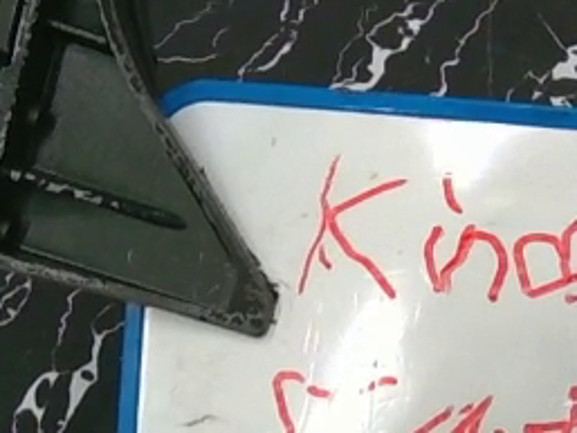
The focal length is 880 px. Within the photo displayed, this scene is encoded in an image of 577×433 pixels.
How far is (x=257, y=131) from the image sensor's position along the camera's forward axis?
0.814 ft

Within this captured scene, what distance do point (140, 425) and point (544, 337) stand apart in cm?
11.8

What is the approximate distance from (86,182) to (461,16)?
31.1cm

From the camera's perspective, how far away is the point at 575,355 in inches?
8.93

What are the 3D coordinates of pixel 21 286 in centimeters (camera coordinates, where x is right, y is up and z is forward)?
(-12.1, -3.3, 41.0)

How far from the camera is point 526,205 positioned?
231mm

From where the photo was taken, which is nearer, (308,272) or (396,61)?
(308,272)

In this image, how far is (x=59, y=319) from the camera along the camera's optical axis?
0.395 m

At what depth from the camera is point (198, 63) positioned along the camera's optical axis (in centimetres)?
49.4

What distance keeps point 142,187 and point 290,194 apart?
4.0 centimetres

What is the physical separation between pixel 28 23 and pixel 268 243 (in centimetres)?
8.1

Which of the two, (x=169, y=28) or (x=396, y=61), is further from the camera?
(x=169, y=28)

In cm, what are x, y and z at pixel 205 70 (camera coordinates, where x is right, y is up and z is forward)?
(-4.3, 7.6, 49.0)

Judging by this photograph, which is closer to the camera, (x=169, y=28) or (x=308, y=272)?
(x=308, y=272)

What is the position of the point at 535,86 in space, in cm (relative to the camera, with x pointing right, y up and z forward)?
(12.6, 6.5, 45.4)

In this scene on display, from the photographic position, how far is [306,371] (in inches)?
9.58

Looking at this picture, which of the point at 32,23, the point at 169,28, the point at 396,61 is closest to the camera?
the point at 32,23

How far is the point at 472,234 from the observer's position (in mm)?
234

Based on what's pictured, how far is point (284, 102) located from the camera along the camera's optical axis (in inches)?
9.72

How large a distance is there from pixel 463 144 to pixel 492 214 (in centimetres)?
2.0

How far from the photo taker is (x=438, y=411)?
0.235 meters

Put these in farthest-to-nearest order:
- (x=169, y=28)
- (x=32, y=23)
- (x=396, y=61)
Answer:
1. (x=169, y=28)
2. (x=396, y=61)
3. (x=32, y=23)
